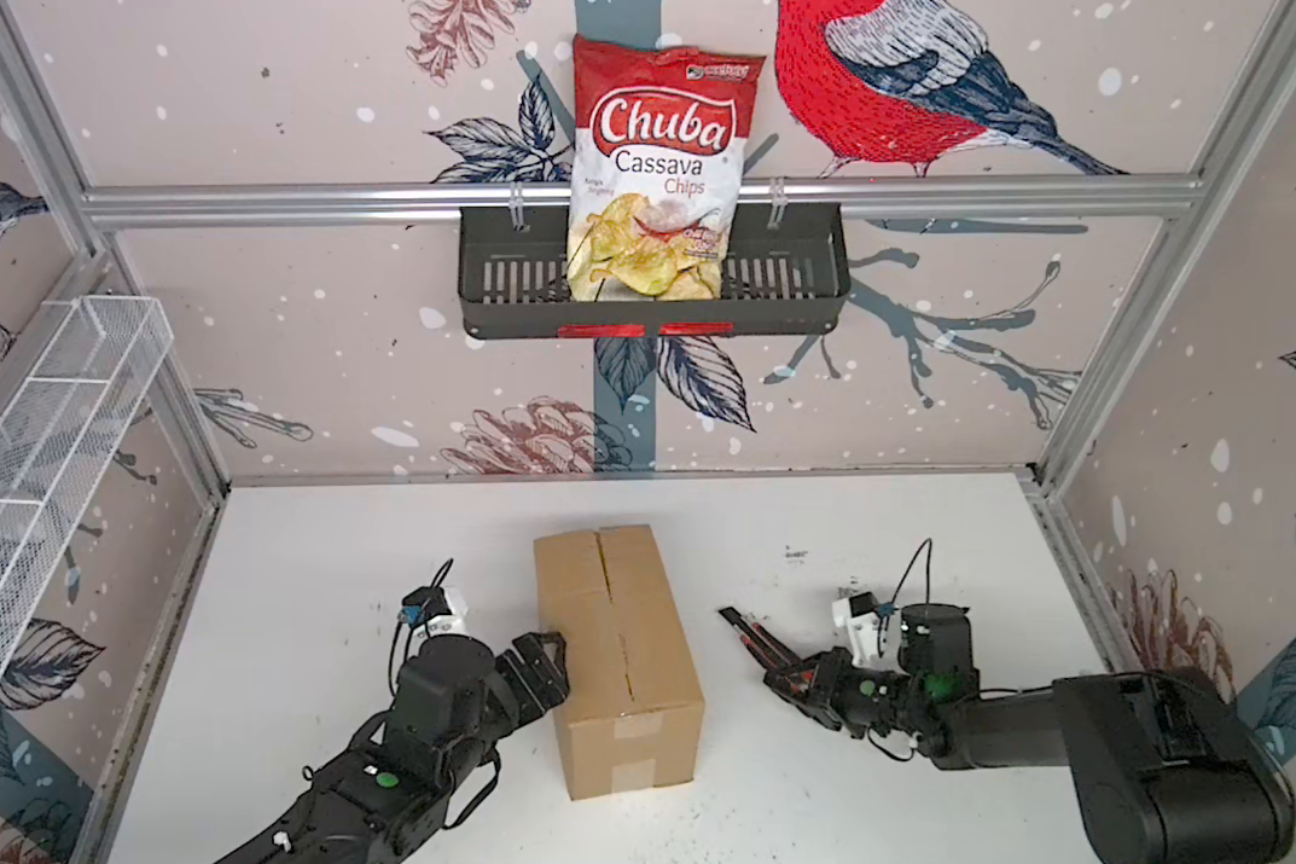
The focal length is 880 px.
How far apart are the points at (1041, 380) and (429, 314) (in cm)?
80.7
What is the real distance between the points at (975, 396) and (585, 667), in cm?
71.6
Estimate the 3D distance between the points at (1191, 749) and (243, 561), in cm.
104.1
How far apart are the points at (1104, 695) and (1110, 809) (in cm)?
7.0
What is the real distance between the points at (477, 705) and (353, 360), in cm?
64.6
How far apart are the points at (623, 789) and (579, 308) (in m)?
0.50
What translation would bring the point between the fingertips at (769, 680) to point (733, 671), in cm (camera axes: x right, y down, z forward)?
-3.2, -0.4, 5.2
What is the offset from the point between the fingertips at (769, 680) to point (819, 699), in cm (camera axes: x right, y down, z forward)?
2.8, 0.3, -10.2
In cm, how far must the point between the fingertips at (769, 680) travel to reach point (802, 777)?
10.8
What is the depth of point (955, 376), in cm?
116.1
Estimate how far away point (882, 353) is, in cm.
113.8
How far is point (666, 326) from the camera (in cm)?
92.6
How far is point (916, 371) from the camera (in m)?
1.16
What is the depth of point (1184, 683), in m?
0.56
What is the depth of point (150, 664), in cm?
110.3
